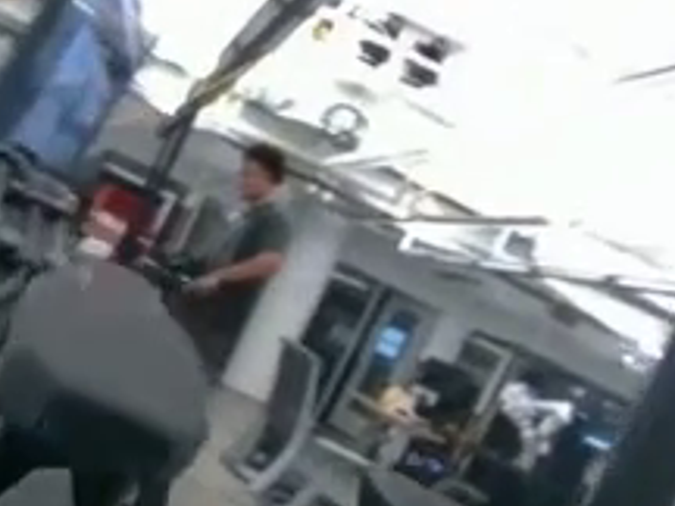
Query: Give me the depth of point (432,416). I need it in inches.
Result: around 208.0 in
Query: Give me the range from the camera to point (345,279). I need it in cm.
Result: around 527.9 cm
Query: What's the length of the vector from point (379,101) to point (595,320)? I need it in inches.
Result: around 59.5 in
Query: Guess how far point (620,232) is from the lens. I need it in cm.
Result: around 530.3 cm
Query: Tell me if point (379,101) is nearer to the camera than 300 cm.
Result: no
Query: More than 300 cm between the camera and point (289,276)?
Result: yes
